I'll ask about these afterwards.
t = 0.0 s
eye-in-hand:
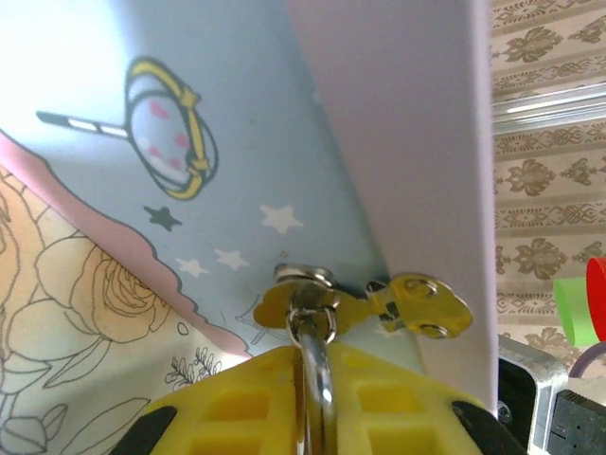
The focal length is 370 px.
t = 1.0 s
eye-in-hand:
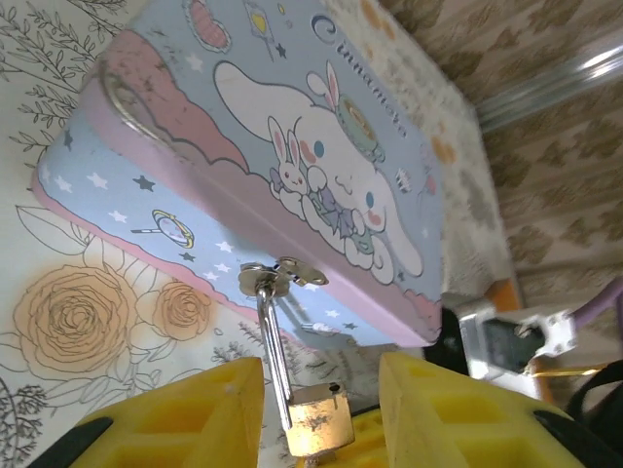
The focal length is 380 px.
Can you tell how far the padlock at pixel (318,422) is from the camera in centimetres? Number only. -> 16.0
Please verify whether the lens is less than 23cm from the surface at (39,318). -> yes
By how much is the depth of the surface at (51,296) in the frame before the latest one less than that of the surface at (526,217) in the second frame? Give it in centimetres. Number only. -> 58.5
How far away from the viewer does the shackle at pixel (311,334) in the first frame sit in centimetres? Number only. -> 7.5
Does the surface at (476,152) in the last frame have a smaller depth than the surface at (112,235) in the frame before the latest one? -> no
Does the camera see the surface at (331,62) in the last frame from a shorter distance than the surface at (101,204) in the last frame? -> no
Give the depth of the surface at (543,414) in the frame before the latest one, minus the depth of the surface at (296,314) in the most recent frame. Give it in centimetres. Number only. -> -5.2
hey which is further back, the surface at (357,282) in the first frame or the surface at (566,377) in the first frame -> surface at (566,377) in the first frame
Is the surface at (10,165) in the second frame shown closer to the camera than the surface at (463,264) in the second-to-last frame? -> no
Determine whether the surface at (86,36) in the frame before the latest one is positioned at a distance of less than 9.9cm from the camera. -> yes
